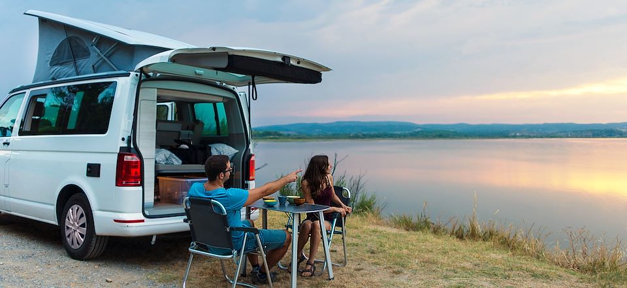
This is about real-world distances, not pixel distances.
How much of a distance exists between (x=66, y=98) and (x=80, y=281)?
176 cm

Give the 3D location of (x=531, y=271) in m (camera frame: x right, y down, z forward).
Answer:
(2.01, 1.17, 4.93)

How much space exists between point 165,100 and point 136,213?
5.80 ft

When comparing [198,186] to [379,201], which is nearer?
[198,186]

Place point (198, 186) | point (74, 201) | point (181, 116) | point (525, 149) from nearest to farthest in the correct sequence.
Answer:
point (198, 186), point (74, 201), point (181, 116), point (525, 149)

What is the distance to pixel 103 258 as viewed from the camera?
4934 millimetres

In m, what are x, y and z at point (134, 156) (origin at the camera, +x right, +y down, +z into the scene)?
(-1.42, 0.10, 4.27)

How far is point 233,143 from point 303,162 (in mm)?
5437

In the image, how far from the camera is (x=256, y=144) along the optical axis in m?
9.28

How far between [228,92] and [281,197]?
138 centimetres

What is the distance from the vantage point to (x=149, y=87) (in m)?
4.51

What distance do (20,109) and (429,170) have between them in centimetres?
1894

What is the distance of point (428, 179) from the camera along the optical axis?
19.2 m

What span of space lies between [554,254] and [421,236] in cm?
161

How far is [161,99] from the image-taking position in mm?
5586

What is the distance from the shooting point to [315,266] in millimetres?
4566

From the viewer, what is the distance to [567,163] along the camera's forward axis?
2572 centimetres

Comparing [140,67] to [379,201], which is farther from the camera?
[379,201]

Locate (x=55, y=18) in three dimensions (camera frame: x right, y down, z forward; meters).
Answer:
(-2.60, -1.27, 5.41)

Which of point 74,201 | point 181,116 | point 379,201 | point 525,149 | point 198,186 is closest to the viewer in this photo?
point 198,186

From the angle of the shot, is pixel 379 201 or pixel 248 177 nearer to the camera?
pixel 248 177

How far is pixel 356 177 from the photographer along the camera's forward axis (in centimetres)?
1017

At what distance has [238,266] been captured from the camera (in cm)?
375
